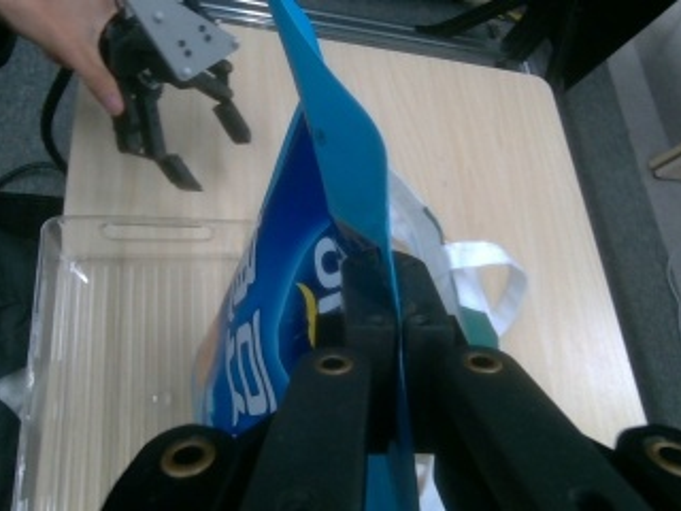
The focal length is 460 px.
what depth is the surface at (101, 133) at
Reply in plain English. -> Depth: 17.2 inches.
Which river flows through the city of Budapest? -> The Danube
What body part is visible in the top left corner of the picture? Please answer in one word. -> Hand
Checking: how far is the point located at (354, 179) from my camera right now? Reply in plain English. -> Maybe 3.7 inches.
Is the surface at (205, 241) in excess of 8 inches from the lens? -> yep
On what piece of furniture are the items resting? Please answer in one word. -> Table
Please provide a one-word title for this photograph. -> Grasping
